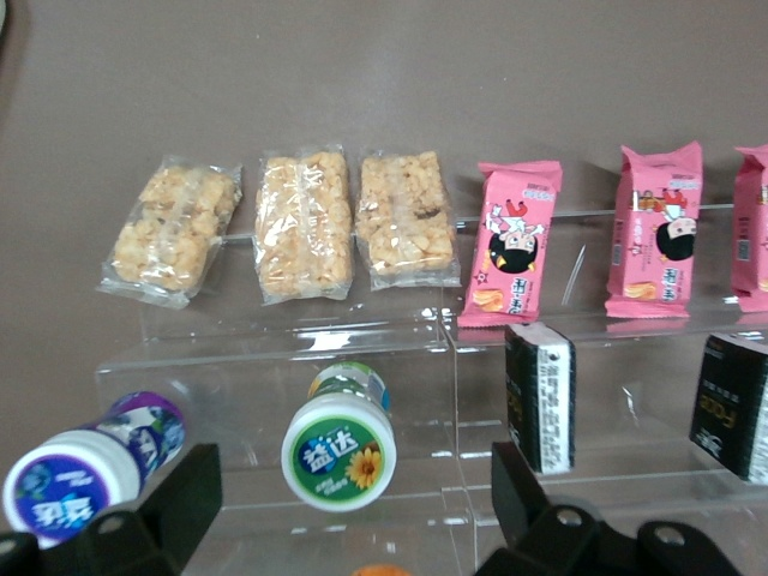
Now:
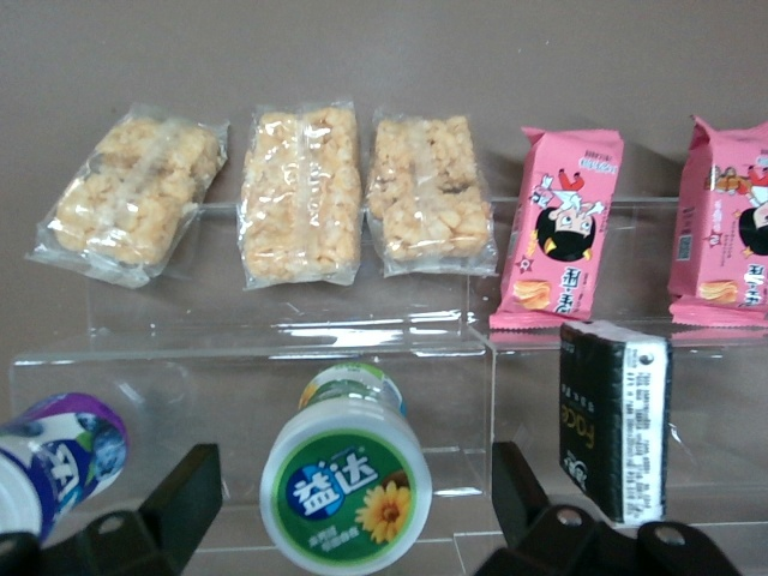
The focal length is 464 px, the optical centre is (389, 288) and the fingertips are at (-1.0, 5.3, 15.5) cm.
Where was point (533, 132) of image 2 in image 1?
[486, 168]
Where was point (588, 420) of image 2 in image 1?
[518, 400]
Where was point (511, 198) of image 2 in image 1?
[476, 218]
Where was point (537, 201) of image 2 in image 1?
[489, 226]
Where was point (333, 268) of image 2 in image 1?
[330, 285]
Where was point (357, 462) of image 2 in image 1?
[344, 436]
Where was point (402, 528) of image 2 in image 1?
[376, 478]
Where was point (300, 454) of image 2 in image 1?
[306, 432]
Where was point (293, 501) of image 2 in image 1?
[303, 463]
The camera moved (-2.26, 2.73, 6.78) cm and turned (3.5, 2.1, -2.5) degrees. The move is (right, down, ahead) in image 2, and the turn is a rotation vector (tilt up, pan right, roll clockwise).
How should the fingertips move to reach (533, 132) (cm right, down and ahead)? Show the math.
Match in image 1: (486, 168)
Lens distortion: small
With the camera's turn undone = (486, 168) rotated by (-3.5, -2.1, 2.5) degrees = (472, 202)
Shift in y = 202 − 132 = 70 px
Pixels from centre = 202 − 288 = -86 px
Depth = (focal length × move down − pixels from centre × move ahead) ÷ shift = (464 × 2.73 − (-86) × 6.78) ÷ 70 = (1266.72 − (-583.08)) ÷ 70 = 1849.8 ÷ 70 = 26.4 cm
Right of the camera ≈ 8.3 cm
Down from the camera ≈ -9.0 cm
From the fingertips = (right, down, depth) − fingertips = (8.3, -9.0, 26.4) − (-1.0, 5.3, 15.5) = (9.3, -14.3, 10.9) cm
Is that point where the fingertips would close? no
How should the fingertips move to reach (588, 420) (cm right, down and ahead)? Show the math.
Match in image 1: (518, 400)
Lens distortion: small
With the camera's turn undone = (518, 400) rotated by (-3.5, -2.1, 2.5) degrees = (496, 435)
Shift in x = 496 − 588 = -92 px
Pixels from centre = 496 − 389 = 107 px
Depth = (focal length × move right − pixels from centre × move ahead) ÷ shift = (464 × (-2.26) − 107 × 6.78) ÷ (-92) = (-1048.64 − 725.46) ÷ (-92) = -1774.1 ÷ (-92) = 19.3 cm
Right of the camera = (x − centre x) × depth ÷ focal length = (588 − 389) × 19.3 ÷ 464 = 8.3 cm
Down from the camera = (y − centre y) × depth ÷ focal length = (420 − 288) × 19.3 ÷ 464 = 5.5 cm
From the fingertips = (right, down, depth) − fingertips = (8.3, 5.5, 19.3) − (-1.0, 5.3, 15.5) = (9.3, 0.2, 3.8) cm
Is that point where the fingertips would close? no
